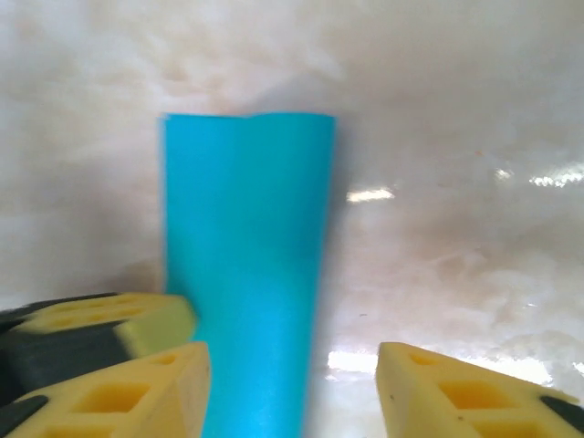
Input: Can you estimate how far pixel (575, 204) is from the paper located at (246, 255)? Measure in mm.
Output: 117 mm.
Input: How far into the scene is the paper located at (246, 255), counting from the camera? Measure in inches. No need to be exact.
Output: 6 in.
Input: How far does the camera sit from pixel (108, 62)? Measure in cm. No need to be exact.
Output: 17 cm.
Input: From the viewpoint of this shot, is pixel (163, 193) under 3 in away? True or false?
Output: False.
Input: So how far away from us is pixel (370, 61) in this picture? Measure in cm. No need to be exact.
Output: 13 cm.
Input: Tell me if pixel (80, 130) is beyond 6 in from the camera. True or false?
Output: True.
